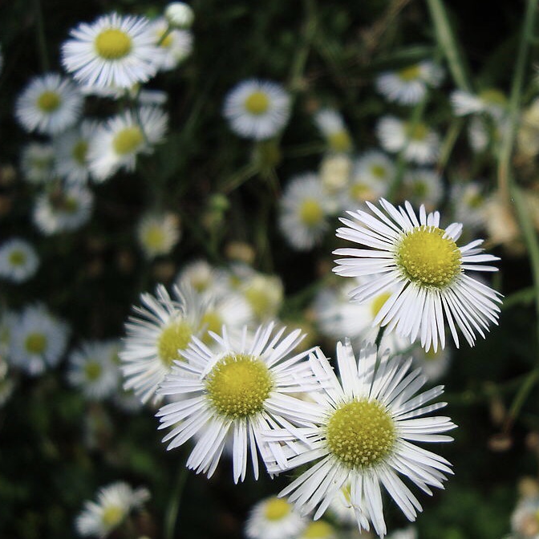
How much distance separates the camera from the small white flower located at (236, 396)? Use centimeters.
8.6 centimeters.
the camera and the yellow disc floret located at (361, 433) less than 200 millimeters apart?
yes
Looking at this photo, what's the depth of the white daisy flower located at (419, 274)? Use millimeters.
About 87 millimeters.
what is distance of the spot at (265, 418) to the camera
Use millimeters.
Maybe 87 millimeters.
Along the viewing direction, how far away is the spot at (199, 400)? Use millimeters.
Roughly 88 millimeters.
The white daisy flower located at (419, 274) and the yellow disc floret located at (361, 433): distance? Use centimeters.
roughly 1.7 centimeters
